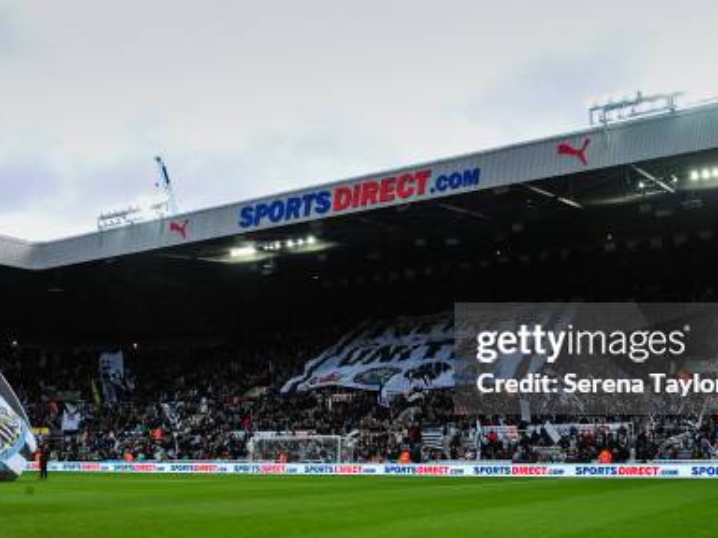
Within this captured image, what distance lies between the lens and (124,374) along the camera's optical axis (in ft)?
212

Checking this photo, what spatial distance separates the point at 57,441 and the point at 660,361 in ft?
109

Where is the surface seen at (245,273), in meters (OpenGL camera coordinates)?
(-6.37, -0.26, -54.70)

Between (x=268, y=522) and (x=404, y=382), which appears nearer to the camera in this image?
(x=268, y=522)

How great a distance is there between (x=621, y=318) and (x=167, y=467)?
22019 millimetres

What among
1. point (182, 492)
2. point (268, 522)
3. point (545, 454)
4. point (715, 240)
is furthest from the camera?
point (715, 240)

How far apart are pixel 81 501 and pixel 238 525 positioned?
7042 millimetres

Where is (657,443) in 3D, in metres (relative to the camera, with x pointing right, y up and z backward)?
(11.30, -6.62, -36.96)

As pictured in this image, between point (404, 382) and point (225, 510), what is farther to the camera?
point (404, 382)

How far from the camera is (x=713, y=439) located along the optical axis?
3638cm

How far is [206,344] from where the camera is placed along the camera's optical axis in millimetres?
66734

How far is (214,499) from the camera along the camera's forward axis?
21398 mm

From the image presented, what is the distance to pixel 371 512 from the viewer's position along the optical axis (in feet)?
58.8

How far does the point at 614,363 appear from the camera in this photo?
4224cm

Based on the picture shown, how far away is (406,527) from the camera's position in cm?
1477

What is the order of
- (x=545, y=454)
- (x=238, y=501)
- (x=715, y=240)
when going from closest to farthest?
(x=238, y=501)
(x=545, y=454)
(x=715, y=240)

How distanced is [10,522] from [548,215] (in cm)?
3177

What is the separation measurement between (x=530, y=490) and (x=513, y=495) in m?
2.60

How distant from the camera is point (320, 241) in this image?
4714 cm

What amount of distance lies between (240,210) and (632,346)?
1826 centimetres

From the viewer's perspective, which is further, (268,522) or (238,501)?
(238,501)

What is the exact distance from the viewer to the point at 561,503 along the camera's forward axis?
20.0 metres

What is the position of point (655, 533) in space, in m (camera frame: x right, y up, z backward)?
(4.18, -3.73, -13.76)
